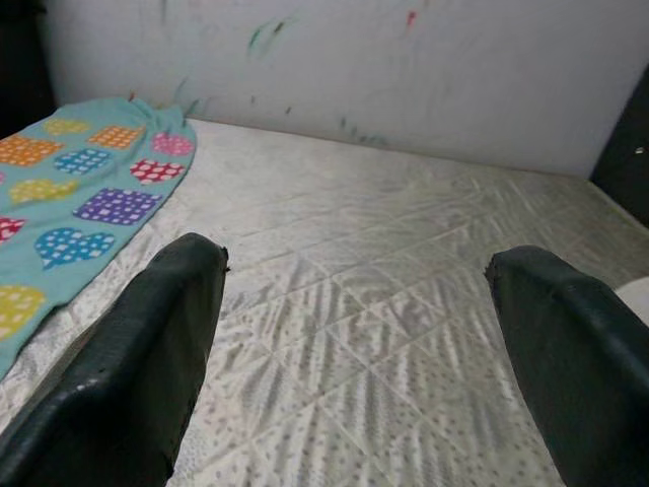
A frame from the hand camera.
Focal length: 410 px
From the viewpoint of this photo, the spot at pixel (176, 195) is eighty-six centimetres away.
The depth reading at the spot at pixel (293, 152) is one hundred fifteen centimetres.
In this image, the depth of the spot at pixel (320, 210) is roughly eighty-nine centimetres.
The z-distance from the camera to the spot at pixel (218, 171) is ninety-eight centimetres.
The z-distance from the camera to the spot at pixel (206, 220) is eighty centimetres.
